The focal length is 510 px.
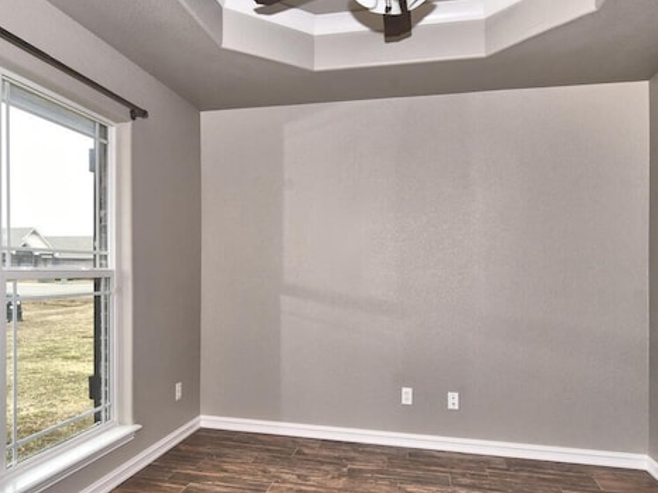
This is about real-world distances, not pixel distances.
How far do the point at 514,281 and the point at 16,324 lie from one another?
2.89m

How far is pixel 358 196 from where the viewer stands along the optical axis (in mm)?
3631

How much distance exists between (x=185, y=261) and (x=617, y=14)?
2863 mm

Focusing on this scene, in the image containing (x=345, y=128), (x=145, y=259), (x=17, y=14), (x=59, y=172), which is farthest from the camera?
(x=345, y=128)

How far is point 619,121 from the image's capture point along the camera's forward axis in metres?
3.32

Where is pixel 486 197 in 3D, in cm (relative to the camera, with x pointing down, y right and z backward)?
(-32, 104, -346)

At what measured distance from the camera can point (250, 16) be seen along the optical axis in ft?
9.37

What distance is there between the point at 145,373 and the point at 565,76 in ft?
10.3

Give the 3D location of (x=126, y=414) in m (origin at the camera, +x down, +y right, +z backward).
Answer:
(0.99, -1.19, -2.90)

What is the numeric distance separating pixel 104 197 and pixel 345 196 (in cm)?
160

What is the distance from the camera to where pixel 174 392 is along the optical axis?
3396 millimetres

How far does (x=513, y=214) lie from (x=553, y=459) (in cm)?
160

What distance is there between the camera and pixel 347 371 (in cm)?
360

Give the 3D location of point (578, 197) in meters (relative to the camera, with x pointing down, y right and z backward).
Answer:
(-0.30, 1.58, -3.34)

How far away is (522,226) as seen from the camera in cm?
341

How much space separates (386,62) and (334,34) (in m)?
0.36

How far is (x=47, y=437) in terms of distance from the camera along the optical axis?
2.41m

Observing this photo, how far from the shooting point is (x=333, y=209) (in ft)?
12.0

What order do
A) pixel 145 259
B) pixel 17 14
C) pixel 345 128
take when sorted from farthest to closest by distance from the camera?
pixel 345 128
pixel 145 259
pixel 17 14

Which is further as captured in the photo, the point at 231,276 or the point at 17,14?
the point at 231,276

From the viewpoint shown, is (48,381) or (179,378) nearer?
(48,381)

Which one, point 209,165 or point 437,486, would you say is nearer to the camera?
point 437,486

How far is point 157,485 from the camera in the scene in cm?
275
